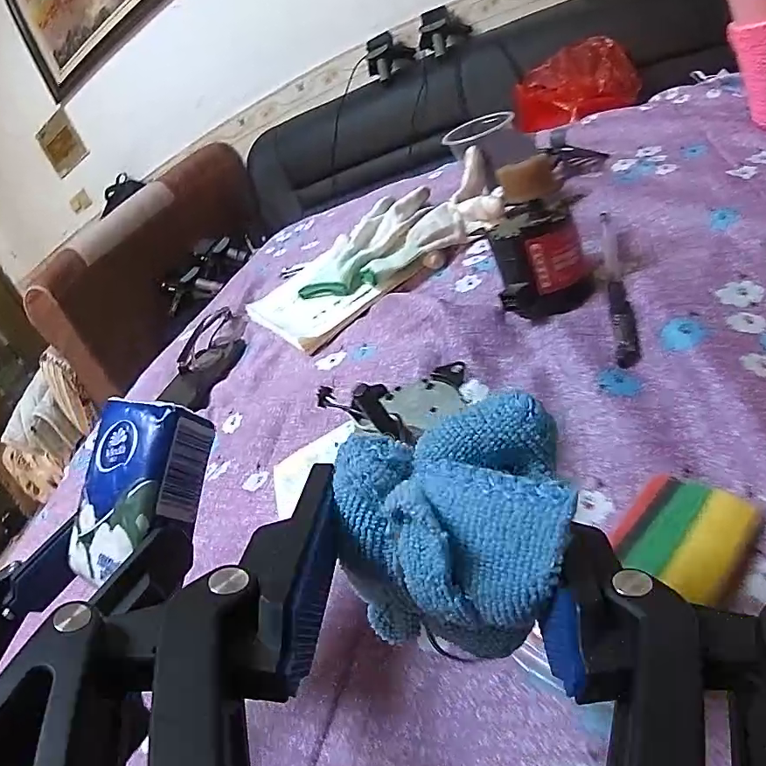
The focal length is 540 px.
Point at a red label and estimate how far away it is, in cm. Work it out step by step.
Location: (554, 254)
Endpoints: (548, 233), (565, 288)
Apparent size = √((565 - 548)² + (288 - 233)²) = 58 px
Real size ≈ 3.5 cm
Distance = focal length · real size / apparent size = 540 · 3.5 / 58 = 32.6 cm
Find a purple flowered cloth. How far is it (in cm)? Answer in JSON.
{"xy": [404, 755], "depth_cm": 15.4}
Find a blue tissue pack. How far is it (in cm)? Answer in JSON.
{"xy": [151, 451], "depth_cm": 16.2}
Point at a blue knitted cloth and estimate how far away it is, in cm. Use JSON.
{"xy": [453, 530], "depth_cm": 9.5}
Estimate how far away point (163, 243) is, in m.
1.53
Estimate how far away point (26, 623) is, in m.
0.23
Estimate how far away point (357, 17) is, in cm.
152.3
